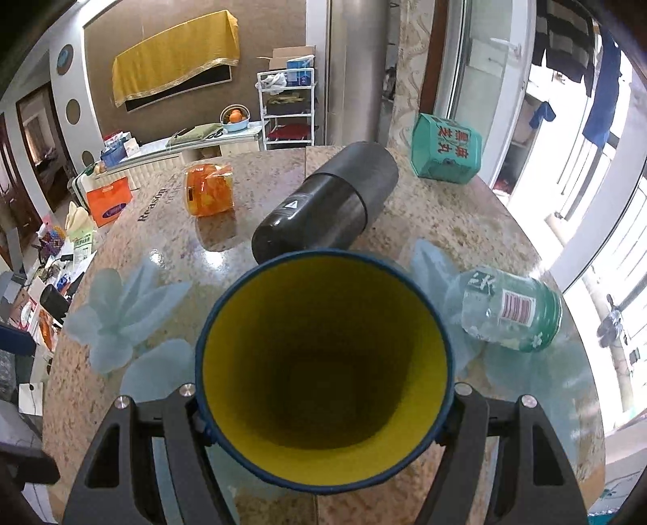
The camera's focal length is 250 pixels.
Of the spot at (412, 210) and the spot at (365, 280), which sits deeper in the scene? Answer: the spot at (412, 210)
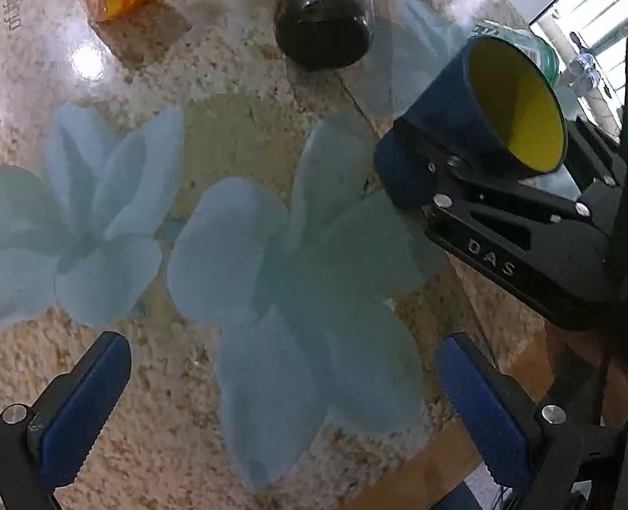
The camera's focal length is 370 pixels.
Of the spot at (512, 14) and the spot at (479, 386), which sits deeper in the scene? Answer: the spot at (512, 14)
